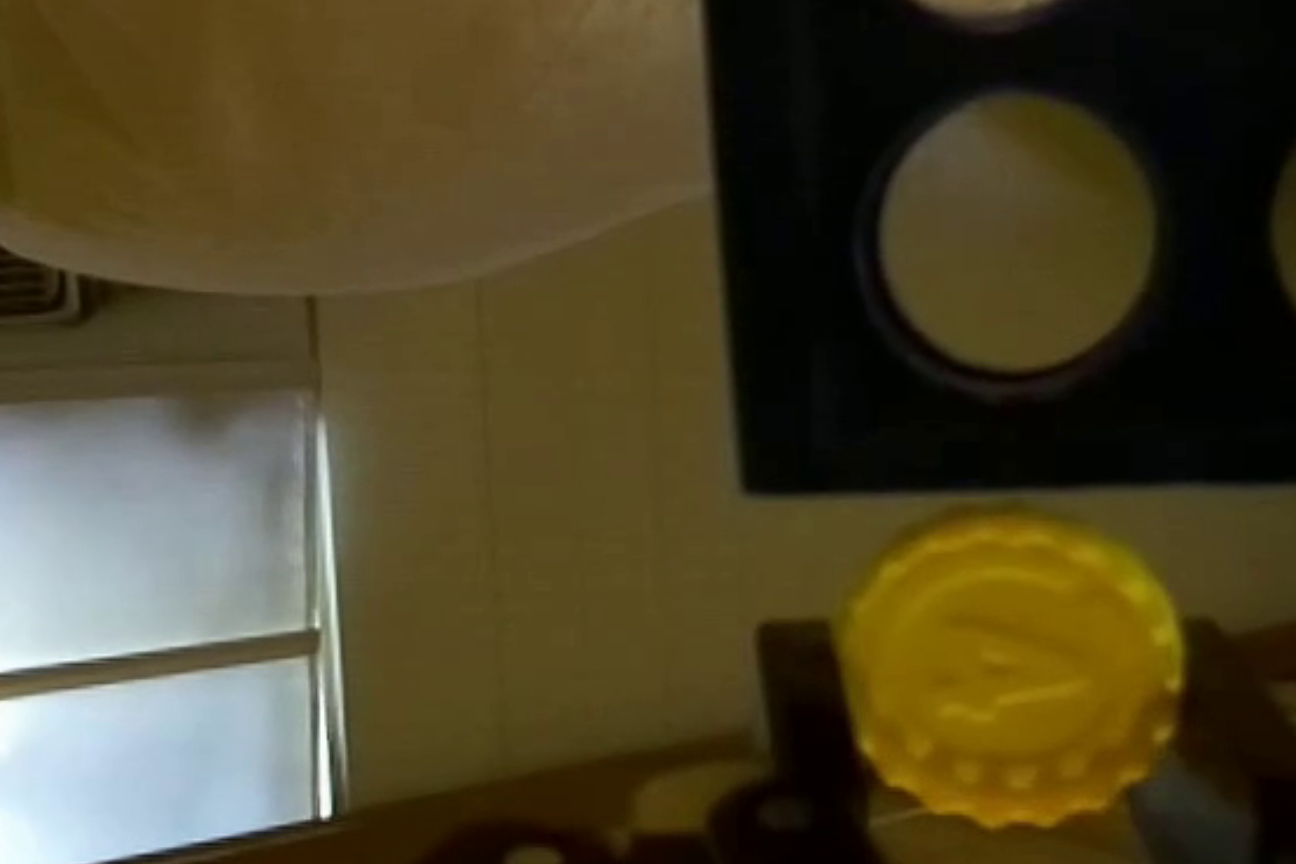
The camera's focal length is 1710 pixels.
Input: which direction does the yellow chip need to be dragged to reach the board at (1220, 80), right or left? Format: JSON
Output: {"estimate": "right"}
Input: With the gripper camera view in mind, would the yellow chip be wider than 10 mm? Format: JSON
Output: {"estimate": true}
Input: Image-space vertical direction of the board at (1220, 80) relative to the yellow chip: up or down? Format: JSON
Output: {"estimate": "up"}
